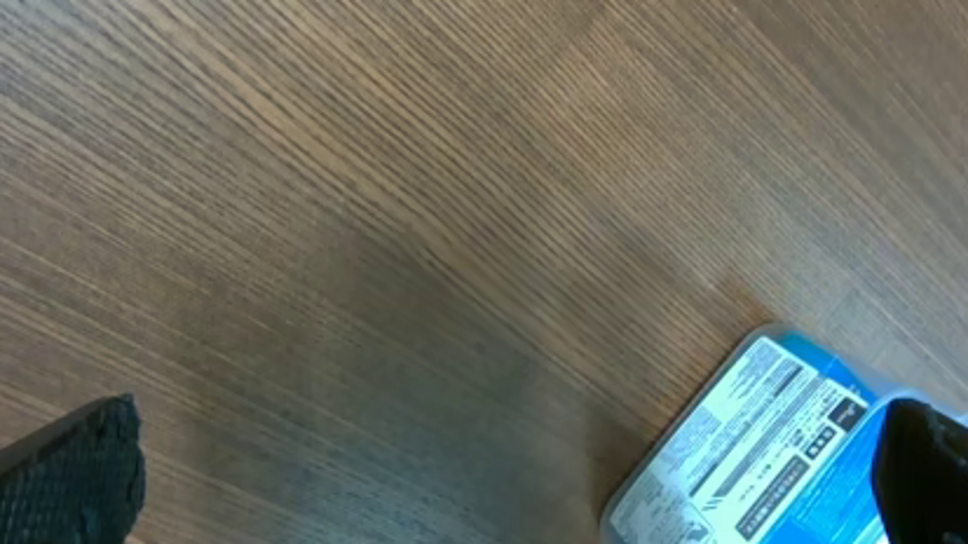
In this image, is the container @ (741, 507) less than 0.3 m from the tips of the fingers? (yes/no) yes
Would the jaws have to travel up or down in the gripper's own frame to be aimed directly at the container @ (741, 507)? down
